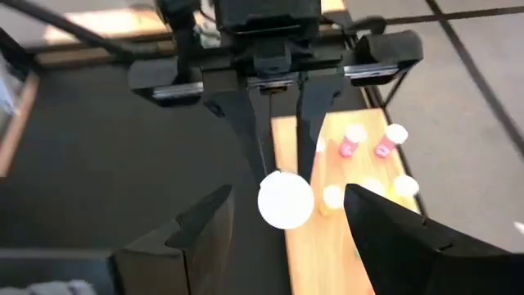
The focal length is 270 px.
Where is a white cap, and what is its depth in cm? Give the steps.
Pixel: (286, 199)
Endpoints: (258, 194), (313, 207)
Size in the image = √((313 - 258)² + (207 - 194)²) = 57 px
Physical size ≈ 3.1 cm
Depth = focal length · physical size / size in the image = 270 · 3.1 / 57 = 14.7 cm
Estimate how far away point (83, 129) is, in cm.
51.5
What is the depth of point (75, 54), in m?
0.59
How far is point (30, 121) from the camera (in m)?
0.53
